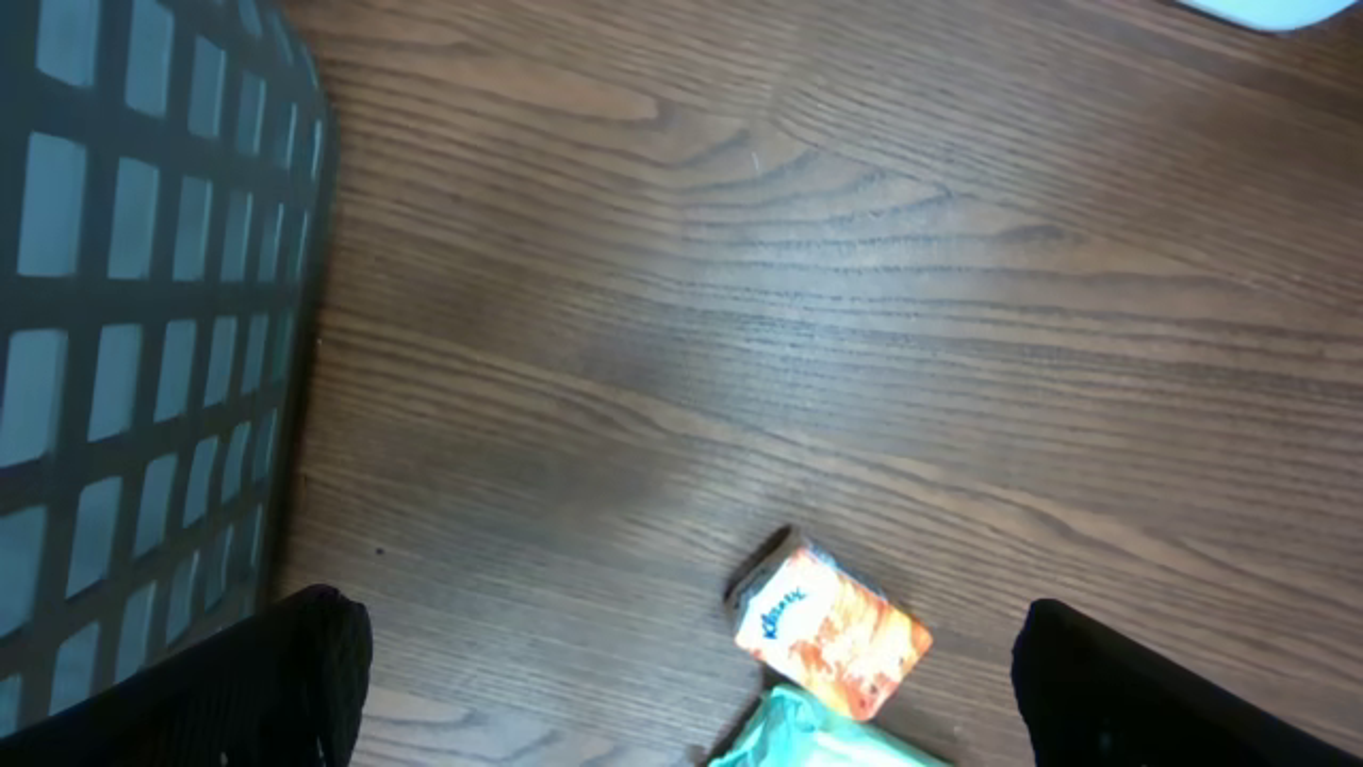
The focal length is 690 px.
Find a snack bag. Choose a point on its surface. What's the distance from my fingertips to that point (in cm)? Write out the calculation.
Where the fingertips would meet: at (677, 630), depth ≈ 9.5 cm
Snack bag: at (820, 629), depth ≈ 29.4 cm
Forward = object depth - fingertip depth = 29.4 - 9.5 = 19.9 cm
Right of the fingertips ≈ 5.9 cm
Down from the fingertips ≈ 7.0 cm
Straight-line distance = sqrt(forward^2 + right^2 + down^2) = sqrt(19.9^2 + 5.9^2 + 7.0^2) = 21.9 cm
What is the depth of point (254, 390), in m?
0.23
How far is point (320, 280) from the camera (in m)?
0.29
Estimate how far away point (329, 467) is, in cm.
30.1
